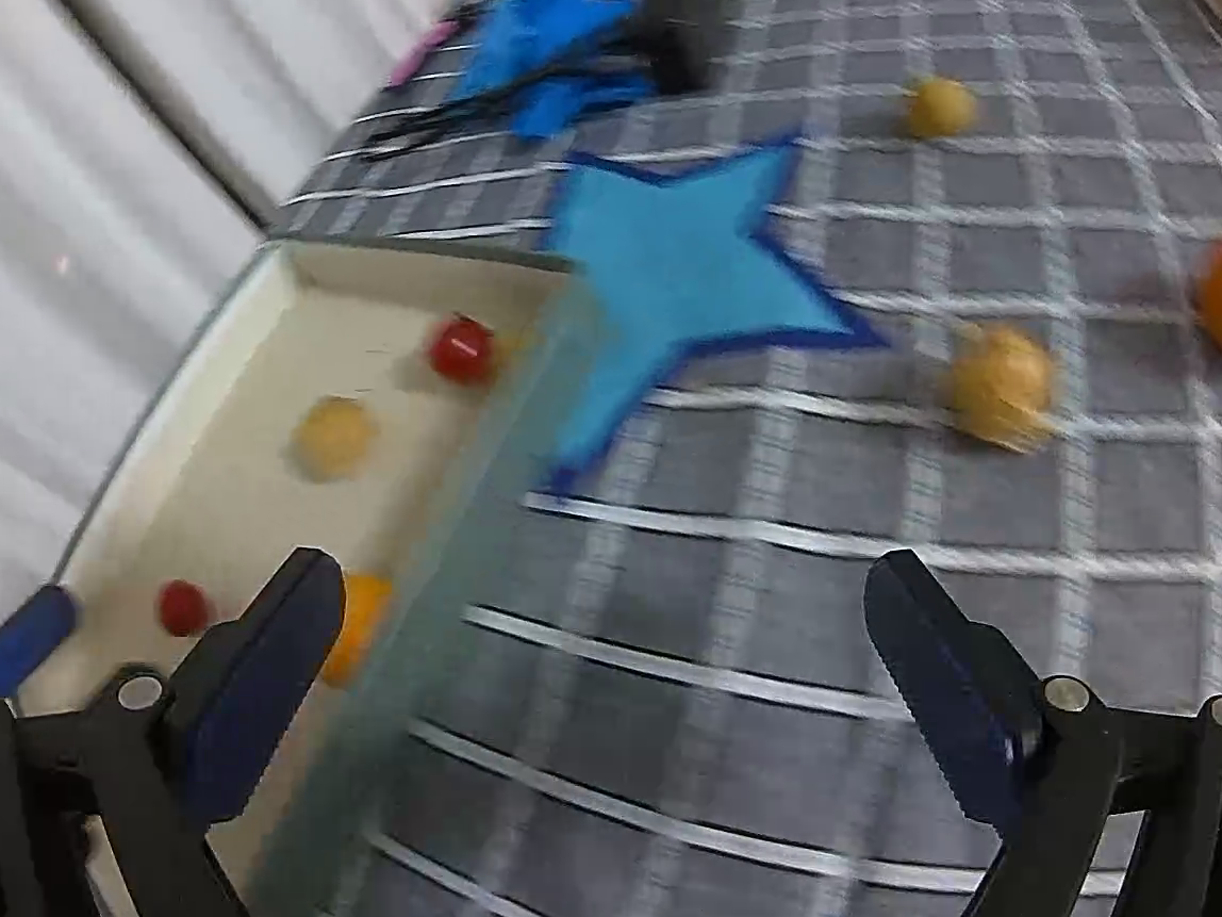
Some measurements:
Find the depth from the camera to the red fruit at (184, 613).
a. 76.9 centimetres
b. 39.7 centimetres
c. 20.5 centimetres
c
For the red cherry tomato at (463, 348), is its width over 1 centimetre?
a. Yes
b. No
a
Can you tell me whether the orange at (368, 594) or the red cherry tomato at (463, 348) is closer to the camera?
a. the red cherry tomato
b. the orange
b
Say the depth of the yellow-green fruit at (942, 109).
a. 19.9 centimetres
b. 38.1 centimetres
a
